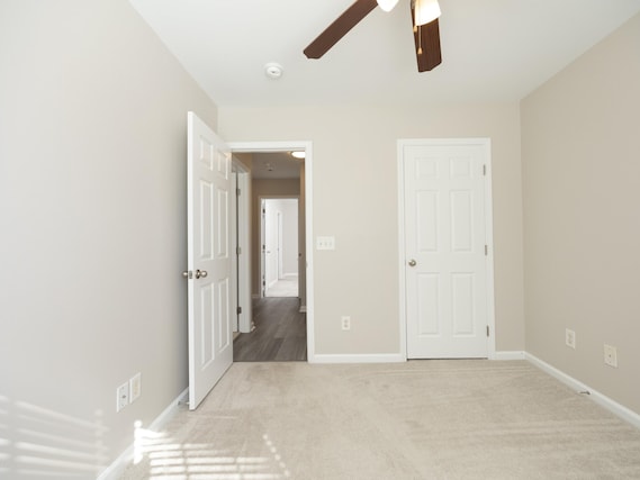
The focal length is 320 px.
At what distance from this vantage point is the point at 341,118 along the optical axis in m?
2.97

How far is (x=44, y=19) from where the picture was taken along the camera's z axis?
1175mm

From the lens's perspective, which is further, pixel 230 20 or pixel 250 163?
pixel 250 163

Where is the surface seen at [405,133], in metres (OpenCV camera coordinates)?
(0.80, -0.99, 2.96)

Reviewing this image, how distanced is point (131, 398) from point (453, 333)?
2553 mm

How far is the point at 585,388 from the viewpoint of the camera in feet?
7.26

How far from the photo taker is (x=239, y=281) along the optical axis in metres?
3.94

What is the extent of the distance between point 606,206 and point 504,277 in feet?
3.45

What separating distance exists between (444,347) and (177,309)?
2.31 meters

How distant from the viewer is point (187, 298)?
90.6 inches

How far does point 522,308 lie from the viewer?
2.91m

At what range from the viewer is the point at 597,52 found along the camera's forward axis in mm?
2068

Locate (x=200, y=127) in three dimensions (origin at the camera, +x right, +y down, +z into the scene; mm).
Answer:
(-820, -776, 2209)

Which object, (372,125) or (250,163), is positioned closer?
(372,125)

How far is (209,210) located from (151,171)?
0.57m

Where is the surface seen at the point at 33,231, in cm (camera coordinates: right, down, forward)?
(-100, -3, 112)

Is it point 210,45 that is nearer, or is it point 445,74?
point 210,45

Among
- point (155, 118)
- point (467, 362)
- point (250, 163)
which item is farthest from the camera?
point (250, 163)

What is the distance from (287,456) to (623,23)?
3.10m

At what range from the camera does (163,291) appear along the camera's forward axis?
78.2 inches

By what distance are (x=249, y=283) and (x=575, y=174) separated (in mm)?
3349

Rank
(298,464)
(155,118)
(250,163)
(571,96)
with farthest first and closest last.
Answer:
(250,163) → (571,96) → (155,118) → (298,464)

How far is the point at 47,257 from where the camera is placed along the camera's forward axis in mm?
1178
